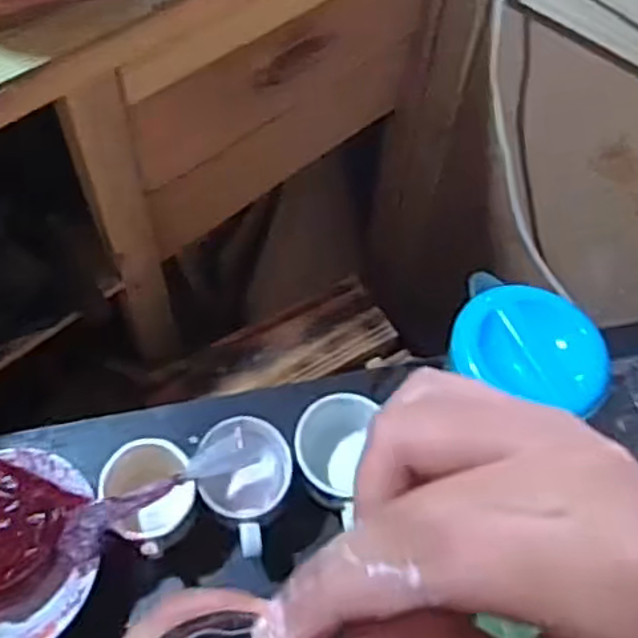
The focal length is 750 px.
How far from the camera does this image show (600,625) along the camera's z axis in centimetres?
15.8

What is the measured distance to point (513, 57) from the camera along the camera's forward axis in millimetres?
870

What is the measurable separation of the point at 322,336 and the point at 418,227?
1.524 feet

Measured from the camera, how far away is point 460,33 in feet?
2.93

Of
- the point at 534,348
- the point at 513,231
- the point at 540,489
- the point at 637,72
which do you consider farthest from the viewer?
the point at 513,231

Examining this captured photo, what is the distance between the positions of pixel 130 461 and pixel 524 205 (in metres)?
0.63

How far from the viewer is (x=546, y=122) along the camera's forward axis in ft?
3.02

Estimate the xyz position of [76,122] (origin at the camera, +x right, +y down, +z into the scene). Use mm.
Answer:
(-211, -169, 618)

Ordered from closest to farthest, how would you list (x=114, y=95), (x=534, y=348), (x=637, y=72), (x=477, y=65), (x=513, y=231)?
(x=534, y=348) < (x=114, y=95) < (x=637, y=72) < (x=477, y=65) < (x=513, y=231)

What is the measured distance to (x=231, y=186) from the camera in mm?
982

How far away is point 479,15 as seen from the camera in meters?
0.86

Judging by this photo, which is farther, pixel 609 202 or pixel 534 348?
pixel 609 202

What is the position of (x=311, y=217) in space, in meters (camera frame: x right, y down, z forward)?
(-0.013, -0.165, 1.187)

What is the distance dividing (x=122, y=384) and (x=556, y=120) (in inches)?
25.51

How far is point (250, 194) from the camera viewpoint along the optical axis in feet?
3.27

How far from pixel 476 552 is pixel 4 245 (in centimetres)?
70.6

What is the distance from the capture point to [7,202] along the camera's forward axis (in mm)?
743

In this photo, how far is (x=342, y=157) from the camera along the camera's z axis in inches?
50.65

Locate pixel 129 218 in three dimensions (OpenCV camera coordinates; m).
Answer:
(-0.202, -0.107, 0.775)

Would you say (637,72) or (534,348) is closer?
(534,348)

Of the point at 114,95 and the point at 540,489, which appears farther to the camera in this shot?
the point at 114,95

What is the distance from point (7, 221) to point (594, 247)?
71.3 cm
